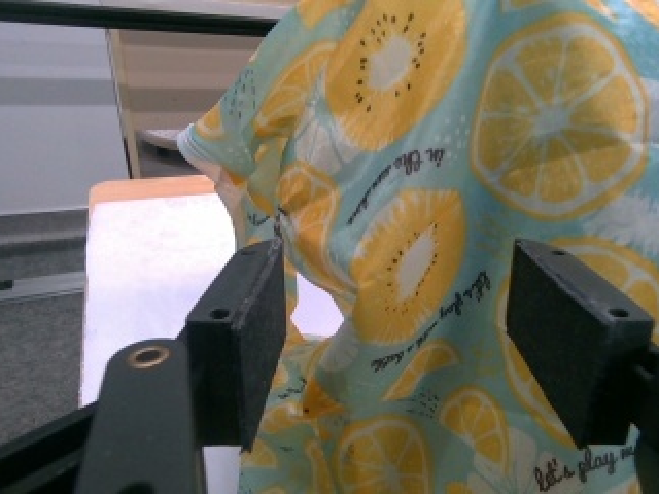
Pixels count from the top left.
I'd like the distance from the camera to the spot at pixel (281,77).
It's about 5.9 inches away.
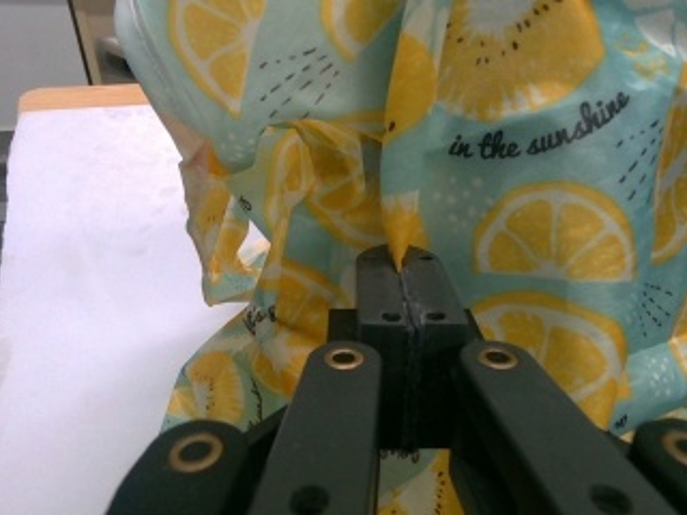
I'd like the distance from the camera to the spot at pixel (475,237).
It's about 4.6 inches away.
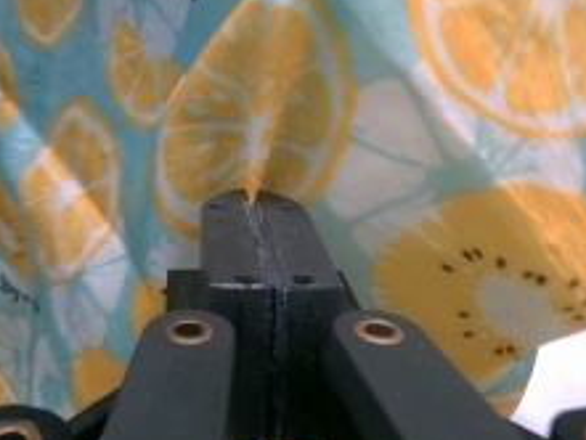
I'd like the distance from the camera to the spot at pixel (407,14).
It's about 3.9 inches away.
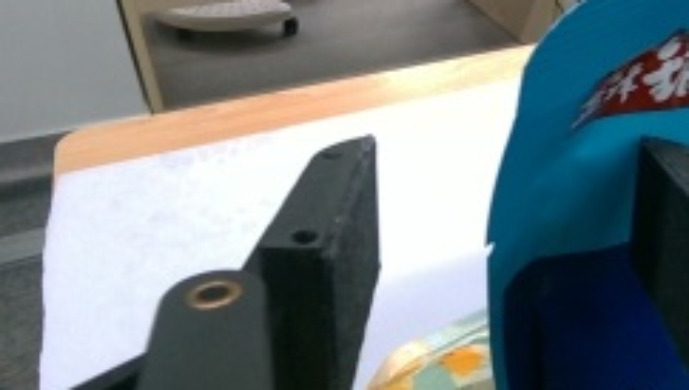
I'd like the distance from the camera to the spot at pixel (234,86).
It's about 70.9 inches away.
